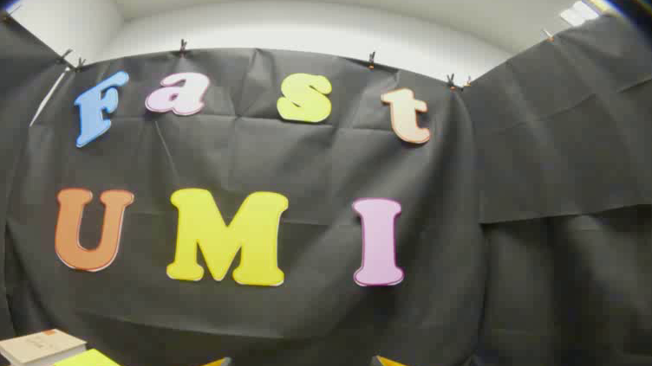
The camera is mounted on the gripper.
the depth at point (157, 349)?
0.577 meters or so.

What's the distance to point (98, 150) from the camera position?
Depth: 0.796 meters.

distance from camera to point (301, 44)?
It's 1.181 meters away.

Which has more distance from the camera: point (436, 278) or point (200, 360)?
Point (436, 278) is farther.

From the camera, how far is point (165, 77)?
Roughly 0.973 meters from the viewpoint.

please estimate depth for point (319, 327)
About 0.717 meters.

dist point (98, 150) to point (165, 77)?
The distance is about 0.443 meters.

